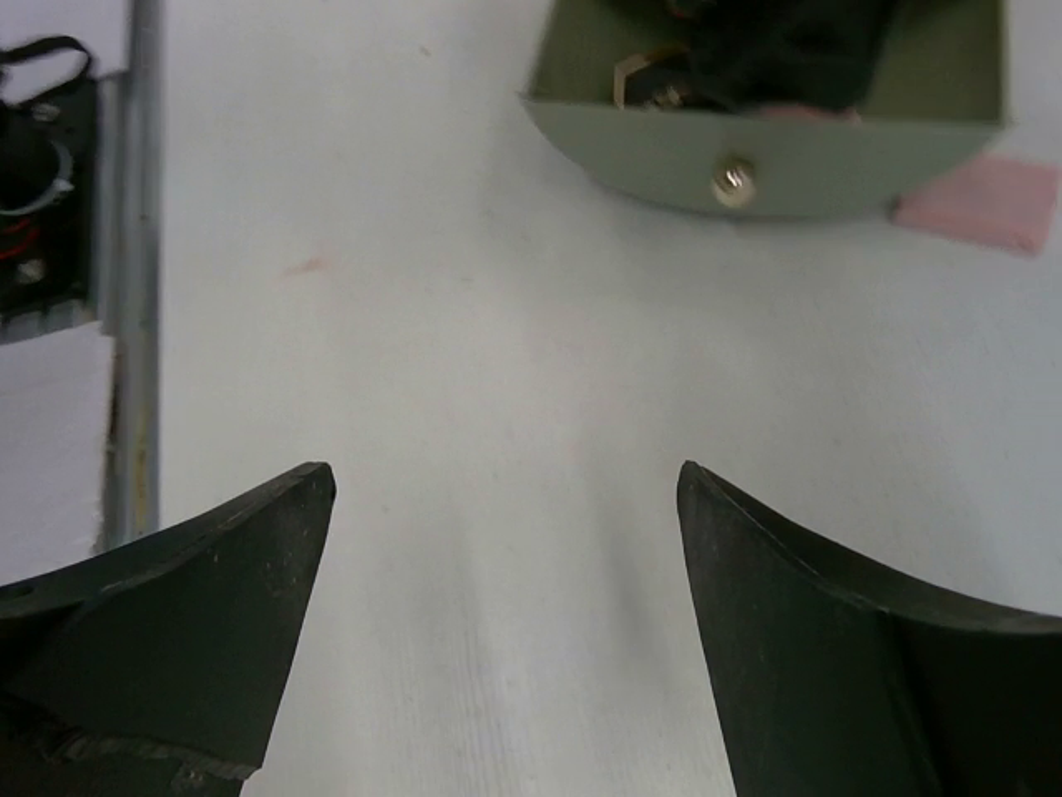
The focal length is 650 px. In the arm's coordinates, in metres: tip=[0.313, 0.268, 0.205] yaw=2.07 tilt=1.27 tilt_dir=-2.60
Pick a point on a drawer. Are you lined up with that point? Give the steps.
Drawer: pixel (764, 156)
Spot straight below the gripper: (571, 579)
Gap right in the picture: about 0.101 m
Gap up in the picture: about 0.187 m
Picture right, in the arm's axes = (cos(yaw), sin(yaw)) = (cos(2.07), sin(2.07)) = (-0.479, 0.878)
Picture up, in the arm's axes = (-sin(yaw), cos(yaw)) = (-0.878, -0.479)
Move = gap right * picture right + gap up * picture up = 0.101 * (-0.479, 0.878) + 0.187 * (-0.878, -0.479) = (-0.213, -0.001) m
Target = tip + move = (0.313, 0.268) + (-0.213, -0.001) = (0.100, 0.267) m
Distance to move = sqrt((-0.213)^2 + (-0.001)^2) = 0.213 m
Lined up (within 0.02 m)? 0.213 >= 0.02, so no
